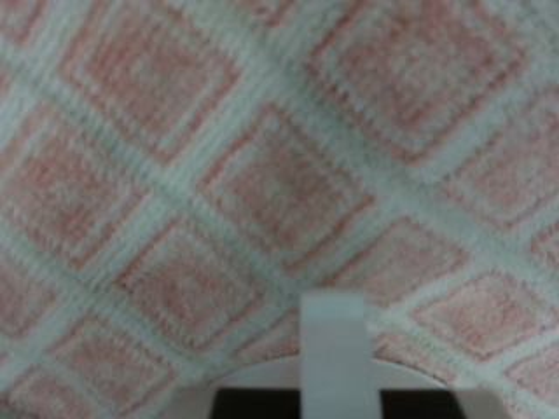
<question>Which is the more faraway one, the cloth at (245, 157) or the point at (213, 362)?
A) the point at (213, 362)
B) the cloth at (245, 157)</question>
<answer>A)</answer>
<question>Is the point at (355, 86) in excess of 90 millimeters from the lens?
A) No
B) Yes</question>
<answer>A)</answer>
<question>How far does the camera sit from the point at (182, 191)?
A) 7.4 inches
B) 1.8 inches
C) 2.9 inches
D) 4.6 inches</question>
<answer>C)</answer>
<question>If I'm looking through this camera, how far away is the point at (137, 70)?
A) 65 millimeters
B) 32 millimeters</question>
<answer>A)</answer>
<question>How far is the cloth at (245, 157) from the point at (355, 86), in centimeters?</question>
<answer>1.7 centimeters</answer>
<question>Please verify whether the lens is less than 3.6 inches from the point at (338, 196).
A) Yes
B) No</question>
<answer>A)</answer>
